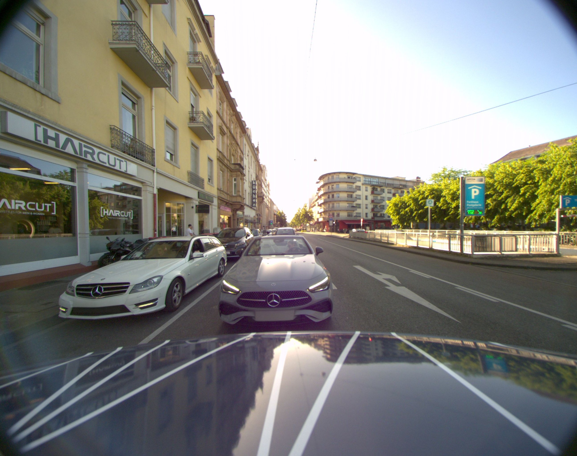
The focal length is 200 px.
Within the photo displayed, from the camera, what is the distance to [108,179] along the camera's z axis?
25.8 ft

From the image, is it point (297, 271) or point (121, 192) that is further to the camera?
point (121, 192)

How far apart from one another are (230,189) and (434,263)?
67.9ft

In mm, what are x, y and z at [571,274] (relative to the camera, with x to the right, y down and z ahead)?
(9740, 1519, 6996)

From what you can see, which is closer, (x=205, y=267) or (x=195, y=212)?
(x=205, y=267)

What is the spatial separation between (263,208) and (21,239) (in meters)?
46.0

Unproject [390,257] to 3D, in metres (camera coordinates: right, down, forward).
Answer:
(5.65, 1.50, 11.37)

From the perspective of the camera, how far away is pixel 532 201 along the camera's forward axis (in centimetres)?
1626

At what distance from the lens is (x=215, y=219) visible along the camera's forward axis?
18.7m

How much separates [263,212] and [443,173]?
140 ft

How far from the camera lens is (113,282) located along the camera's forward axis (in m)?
3.56

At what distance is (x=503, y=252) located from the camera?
31.4 ft

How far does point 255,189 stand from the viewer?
118 feet

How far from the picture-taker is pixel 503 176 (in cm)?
1854

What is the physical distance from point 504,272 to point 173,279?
1090cm

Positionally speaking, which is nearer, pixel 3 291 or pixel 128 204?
pixel 3 291

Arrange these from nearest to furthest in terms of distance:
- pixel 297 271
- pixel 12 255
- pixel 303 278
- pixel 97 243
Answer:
pixel 303 278 < pixel 297 271 < pixel 12 255 < pixel 97 243

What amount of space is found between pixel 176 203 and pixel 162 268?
36.0 feet

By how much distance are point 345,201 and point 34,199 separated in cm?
5968

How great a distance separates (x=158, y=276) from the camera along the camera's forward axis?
3.88 metres

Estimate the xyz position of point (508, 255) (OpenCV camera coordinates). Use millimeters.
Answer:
(12435, 1415, 11488)

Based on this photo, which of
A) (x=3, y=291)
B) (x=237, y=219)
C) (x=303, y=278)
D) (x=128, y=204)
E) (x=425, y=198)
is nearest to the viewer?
(x=303, y=278)

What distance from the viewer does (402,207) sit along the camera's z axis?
3222 centimetres
